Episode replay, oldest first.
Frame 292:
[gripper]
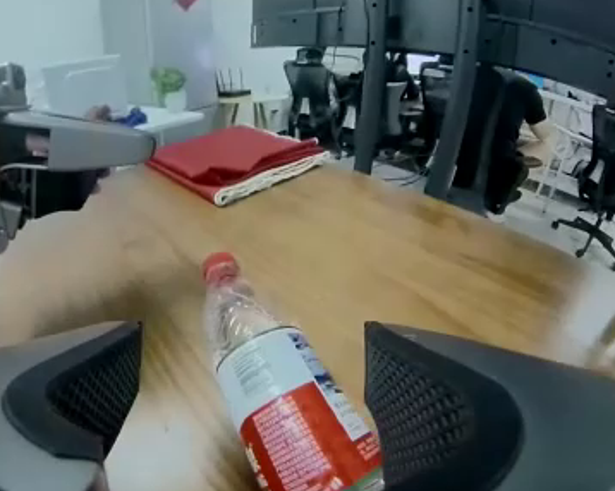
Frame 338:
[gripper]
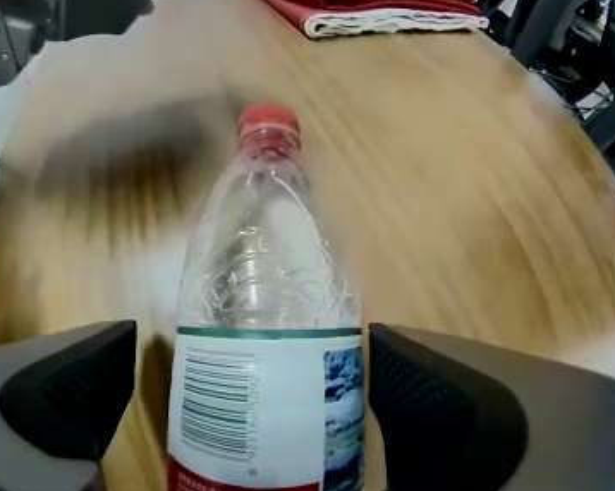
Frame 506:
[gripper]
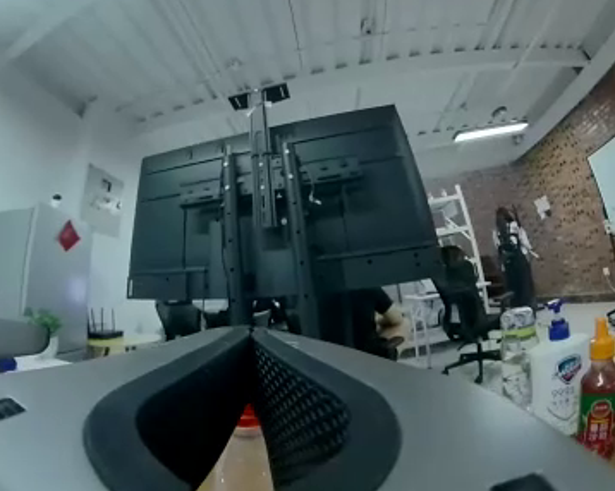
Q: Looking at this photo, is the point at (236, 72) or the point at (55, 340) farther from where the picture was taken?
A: The point at (236, 72).
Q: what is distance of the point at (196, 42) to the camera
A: Approximately 161.1 centimetres.
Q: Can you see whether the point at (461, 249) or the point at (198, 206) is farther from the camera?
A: The point at (461, 249).
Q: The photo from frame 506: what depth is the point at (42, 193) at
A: Approximately 142.0 centimetres.
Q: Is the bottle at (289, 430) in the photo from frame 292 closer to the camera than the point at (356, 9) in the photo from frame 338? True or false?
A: True.
